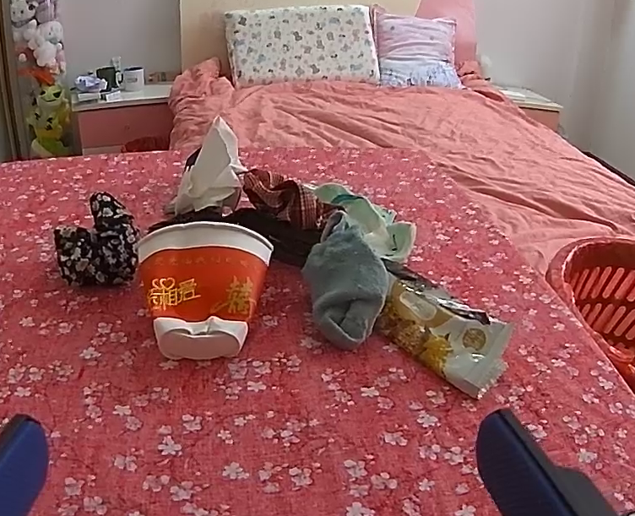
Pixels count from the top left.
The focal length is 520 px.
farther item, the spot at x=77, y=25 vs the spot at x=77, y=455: The spot at x=77, y=25
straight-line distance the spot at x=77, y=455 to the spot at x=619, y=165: 3.43 meters
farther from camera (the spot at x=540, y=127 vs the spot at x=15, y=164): The spot at x=540, y=127
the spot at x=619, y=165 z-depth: 2.88 meters
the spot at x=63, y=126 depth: 2.14 meters
